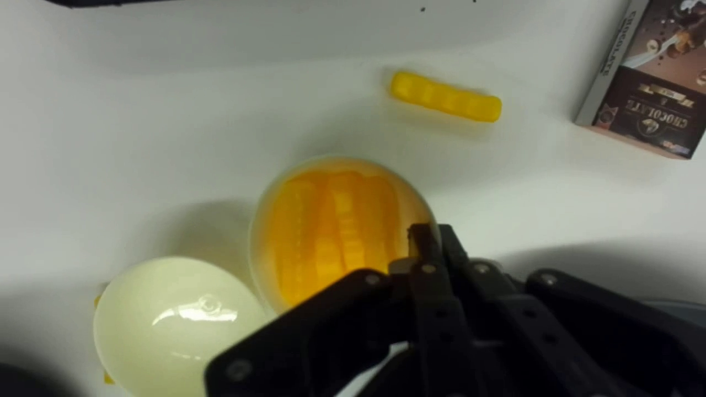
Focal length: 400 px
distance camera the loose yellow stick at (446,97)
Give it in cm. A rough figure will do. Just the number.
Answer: 18
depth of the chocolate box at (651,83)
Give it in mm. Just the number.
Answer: 174
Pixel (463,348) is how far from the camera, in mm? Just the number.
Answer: 86
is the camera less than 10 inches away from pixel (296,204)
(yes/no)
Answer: Yes.
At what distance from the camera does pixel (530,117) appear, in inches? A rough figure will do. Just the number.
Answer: 8
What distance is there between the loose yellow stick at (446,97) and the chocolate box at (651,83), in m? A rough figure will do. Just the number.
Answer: 0.09
